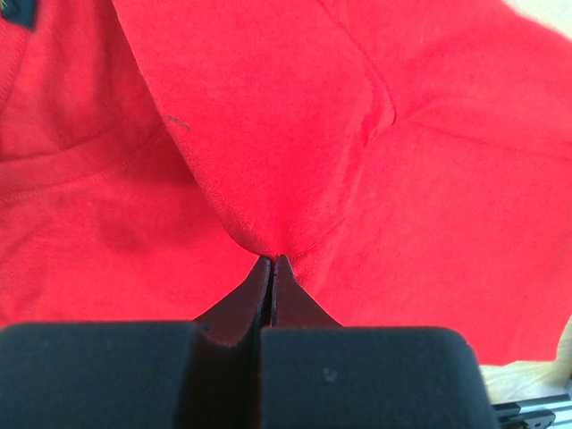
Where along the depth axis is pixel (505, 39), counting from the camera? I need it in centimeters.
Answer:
~27.0 centimeters
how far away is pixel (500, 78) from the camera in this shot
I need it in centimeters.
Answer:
~27.7 centimeters
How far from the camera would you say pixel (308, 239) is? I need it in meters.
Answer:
~0.216 meters
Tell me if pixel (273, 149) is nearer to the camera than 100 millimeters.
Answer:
No
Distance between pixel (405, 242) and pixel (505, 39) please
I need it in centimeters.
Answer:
~17.7 centimeters
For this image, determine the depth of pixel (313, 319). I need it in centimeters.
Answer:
~8.1 centimeters
